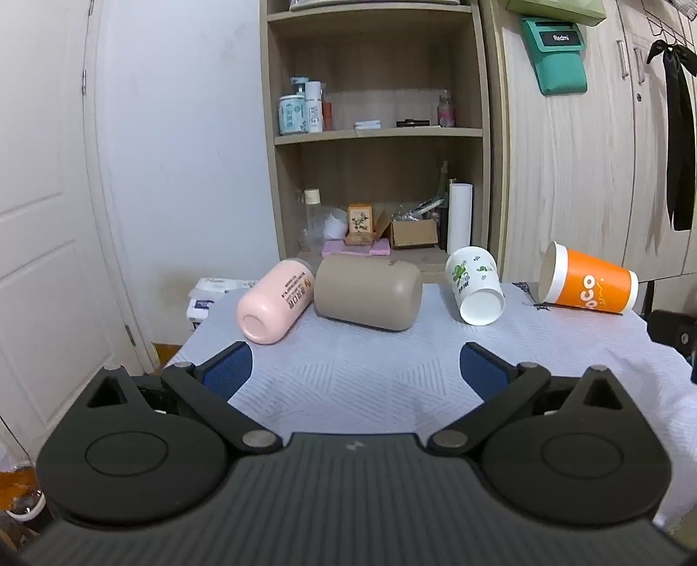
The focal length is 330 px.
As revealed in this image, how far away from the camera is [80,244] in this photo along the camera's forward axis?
912 millimetres

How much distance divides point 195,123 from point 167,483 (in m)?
1.198

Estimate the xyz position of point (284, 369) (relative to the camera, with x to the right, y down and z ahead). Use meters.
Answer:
(-0.065, 0.097, 0.295)

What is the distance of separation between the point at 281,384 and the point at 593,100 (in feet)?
2.646

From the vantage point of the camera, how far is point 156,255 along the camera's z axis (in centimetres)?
116.4

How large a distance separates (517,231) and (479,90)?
0.324 meters

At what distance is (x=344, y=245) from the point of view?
85.6 cm

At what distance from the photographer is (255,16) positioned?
0.821 meters

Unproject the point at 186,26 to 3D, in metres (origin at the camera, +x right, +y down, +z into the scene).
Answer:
(-0.608, -0.885, 0.823)

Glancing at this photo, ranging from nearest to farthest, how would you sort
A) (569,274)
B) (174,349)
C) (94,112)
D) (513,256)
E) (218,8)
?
1. (569,274)
2. (513,256)
3. (218,8)
4. (94,112)
5. (174,349)

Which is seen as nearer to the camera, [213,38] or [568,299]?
[568,299]

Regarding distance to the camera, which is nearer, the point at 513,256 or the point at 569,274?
the point at 569,274

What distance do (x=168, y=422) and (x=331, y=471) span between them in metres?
0.039

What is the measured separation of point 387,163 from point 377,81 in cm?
25.3

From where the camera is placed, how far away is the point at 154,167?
1.030m

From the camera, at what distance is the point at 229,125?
38.27 inches

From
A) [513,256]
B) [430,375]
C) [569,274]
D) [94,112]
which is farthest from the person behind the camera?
[94,112]

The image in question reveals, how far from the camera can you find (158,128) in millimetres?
972

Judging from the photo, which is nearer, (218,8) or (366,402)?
(366,402)

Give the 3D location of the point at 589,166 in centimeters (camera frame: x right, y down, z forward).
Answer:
(53.6, -23.0, 56.4)

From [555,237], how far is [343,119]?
0.666 meters

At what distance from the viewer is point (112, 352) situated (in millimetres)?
1053

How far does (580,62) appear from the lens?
458 millimetres
